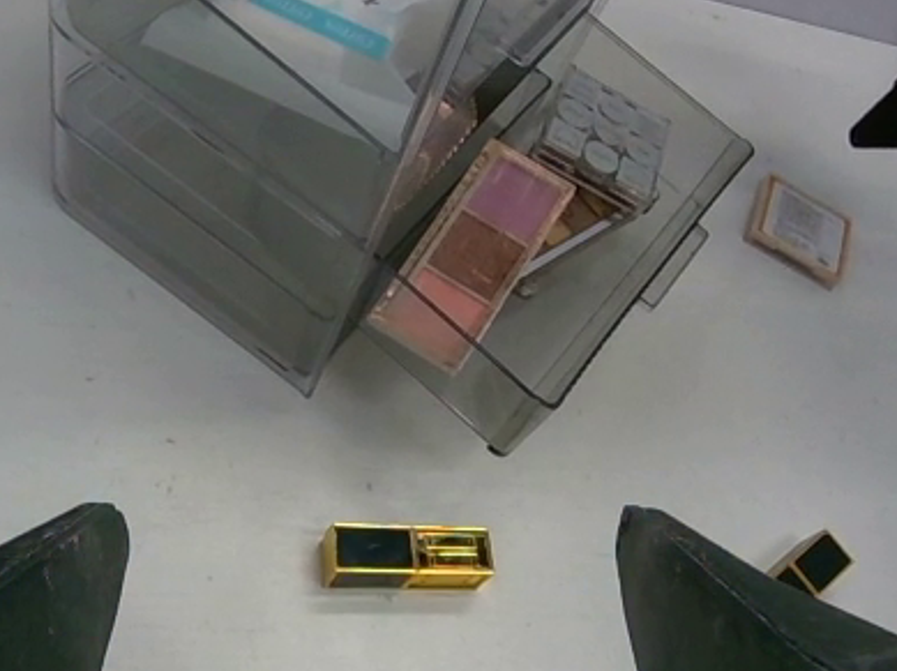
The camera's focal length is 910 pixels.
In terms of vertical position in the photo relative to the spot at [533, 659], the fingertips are further up.
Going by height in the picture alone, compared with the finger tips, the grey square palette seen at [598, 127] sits higher.
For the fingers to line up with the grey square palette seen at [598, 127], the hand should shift 10.5 centimeters right.
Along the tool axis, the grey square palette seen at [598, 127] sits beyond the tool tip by 33.2 centimeters.
